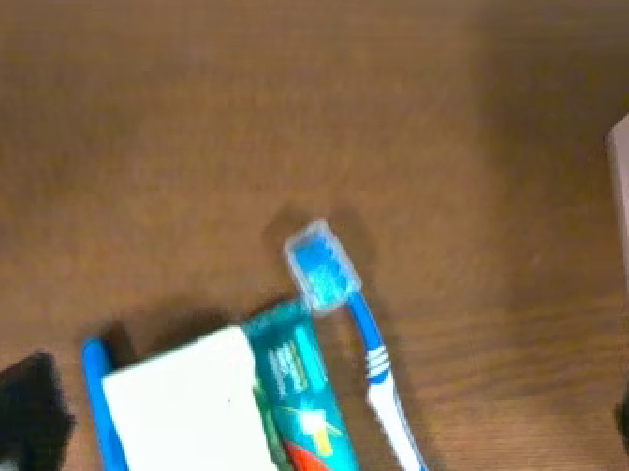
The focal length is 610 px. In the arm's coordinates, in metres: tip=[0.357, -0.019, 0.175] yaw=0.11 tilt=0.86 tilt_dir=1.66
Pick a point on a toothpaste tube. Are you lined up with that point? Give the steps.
Toothpaste tube: pixel (292, 372)
Spot straight below the gripper: (337, 409)
Gap right in the picture ≈ -0.019 m
Gap up in the picture ≈ 0.014 m
Picture right, in the arm's axes = (cos(yaw), sin(yaw)) = (cos(0.11), sin(0.11)) = (0.994, 0.110)
Picture up, in the arm's axes = (-sin(yaw), cos(yaw)) = (-0.110, 0.994)
Move = gap right * picture right + gap up * picture up = -0.019 * (0.994, 0.110) + 0.014 * (-0.110, 0.994) = (-0.020, 0.012) m
Target = tip + move = (0.357, -0.019) + (-0.020, 0.012) = (0.337, -0.007) m
Length of the move = sqrt((-0.020)^2 + 0.012^2) = 0.023 m
Lined up (within 0.02 m)? 0.023 >= 0.02, so no
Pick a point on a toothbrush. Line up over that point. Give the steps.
Toothbrush: pixel (317, 258)
Spot straight below the gripper: (337, 409)
Gap right in the picture ≈ -0.009 m
Gap up in the picture ≈ 0.062 m
Picture right, in the arm's axes = (cos(yaw), sin(yaw)) = (cos(0.11), sin(0.11)) = (0.994, 0.110)
Picture up, in the arm's axes = (-sin(yaw), cos(yaw)) = (-0.110, 0.994)
Move = gap right * picture right + gap up * picture up = -0.009 * (0.994, 0.110) + 0.062 * (-0.110, 0.994) = (-0.016, 0.061) m
Target = tip + move = (0.357, -0.019) + (-0.016, 0.061) = (0.341, 0.042) m
Length of the move = sqrt((-0.016)^2 + 0.061^2) = 0.063 m
Lined up to begin with (within 0.02 m)? 0.063 >= 0.02, so no
